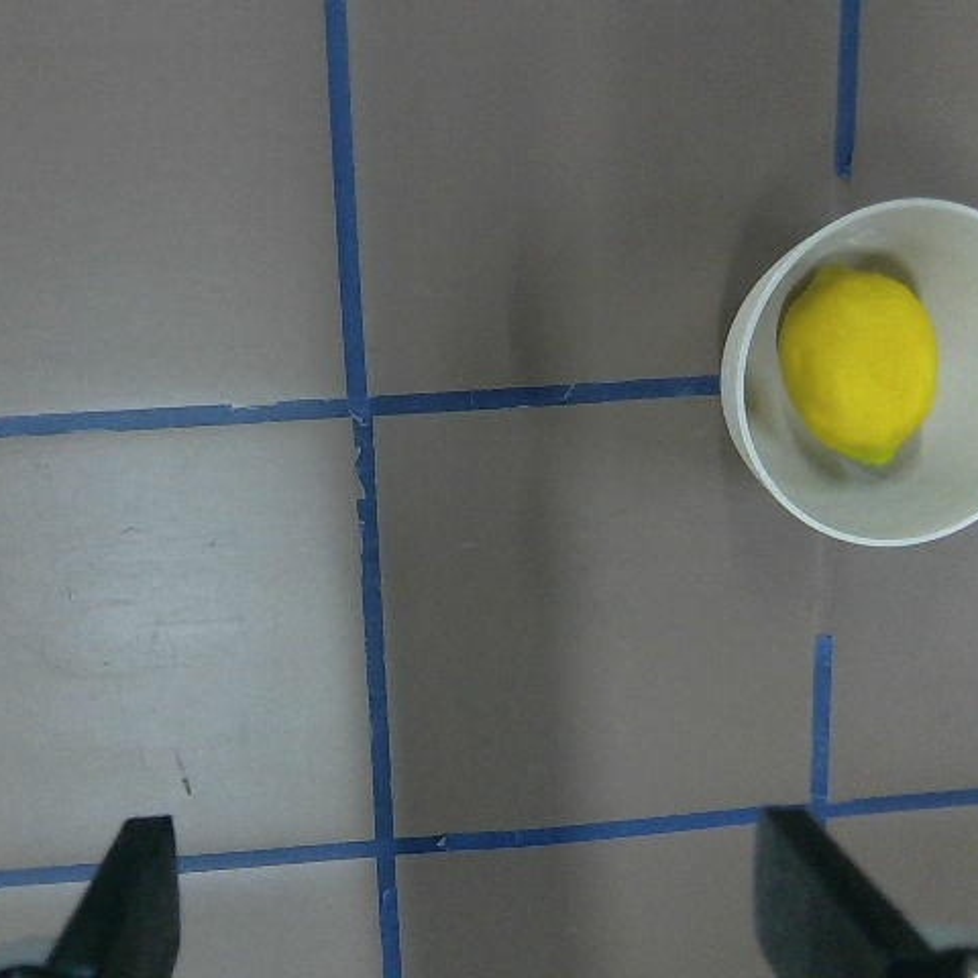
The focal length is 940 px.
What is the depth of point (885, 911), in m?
0.11
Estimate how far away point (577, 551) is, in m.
0.48
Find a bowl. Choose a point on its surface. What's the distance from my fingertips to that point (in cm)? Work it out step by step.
Where the fingertips would meet: pixel (459, 831), depth ≈ 16.0 cm
Bowl: pixel (966, 265), depth ≈ 42.4 cm
Ahead = object depth - fingertip depth = 42.4 - 16.0 = 26.4 cm
Right of the fingertips ≈ 24.9 cm
Down from the fingertips ≈ -16.0 cm
Straight-line distance = √(ahead² + right² + down²) = √(26.4² + 24.9² + (-16.0)²) = 39.7 cm
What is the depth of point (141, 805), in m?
0.49
